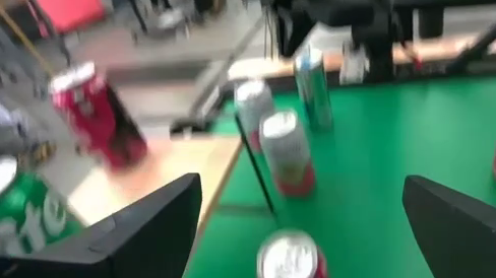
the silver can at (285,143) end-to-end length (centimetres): 13.0
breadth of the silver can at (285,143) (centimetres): 6.3
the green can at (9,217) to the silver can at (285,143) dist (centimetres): 29.8
